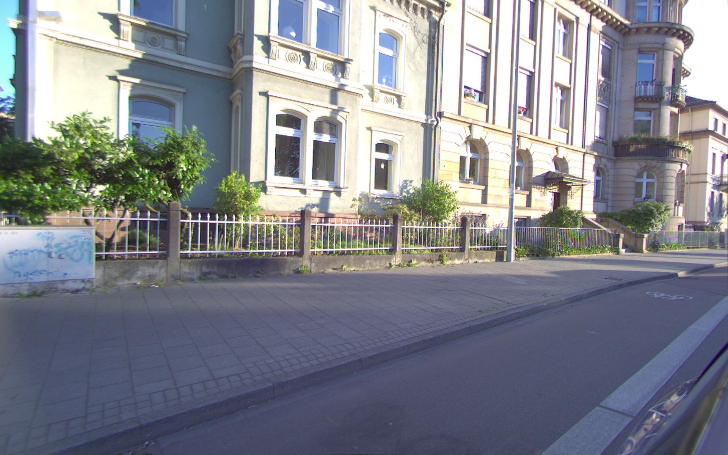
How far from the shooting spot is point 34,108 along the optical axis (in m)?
8.27

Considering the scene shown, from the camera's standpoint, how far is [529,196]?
1925 centimetres

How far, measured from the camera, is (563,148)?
67.3 ft

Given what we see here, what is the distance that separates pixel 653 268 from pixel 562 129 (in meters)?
10.9

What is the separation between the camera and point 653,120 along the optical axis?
24720mm

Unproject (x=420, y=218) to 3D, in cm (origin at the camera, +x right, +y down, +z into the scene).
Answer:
(198, -15, 1209)

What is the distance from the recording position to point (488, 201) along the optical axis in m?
17.4

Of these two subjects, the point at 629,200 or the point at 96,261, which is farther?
the point at 629,200

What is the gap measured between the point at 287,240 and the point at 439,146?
29.4 feet

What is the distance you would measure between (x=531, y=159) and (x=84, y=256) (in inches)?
753

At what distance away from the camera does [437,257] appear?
10.4 m

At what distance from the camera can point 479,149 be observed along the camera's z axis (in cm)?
1752

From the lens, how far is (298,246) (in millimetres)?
8505

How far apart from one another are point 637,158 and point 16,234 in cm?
2927

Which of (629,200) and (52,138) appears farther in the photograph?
(629,200)

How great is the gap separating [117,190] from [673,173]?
1167 inches

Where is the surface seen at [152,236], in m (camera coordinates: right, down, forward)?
(-4.90, 0.30, 8.90)

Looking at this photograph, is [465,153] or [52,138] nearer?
[52,138]

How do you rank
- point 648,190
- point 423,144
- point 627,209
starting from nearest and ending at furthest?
point 423,144
point 627,209
point 648,190

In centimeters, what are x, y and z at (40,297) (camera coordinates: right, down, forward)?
(-449, 101, 530)

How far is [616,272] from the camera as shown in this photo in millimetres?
10570

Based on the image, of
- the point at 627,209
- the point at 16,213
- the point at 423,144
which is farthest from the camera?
the point at 627,209

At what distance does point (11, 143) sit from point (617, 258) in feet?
56.2
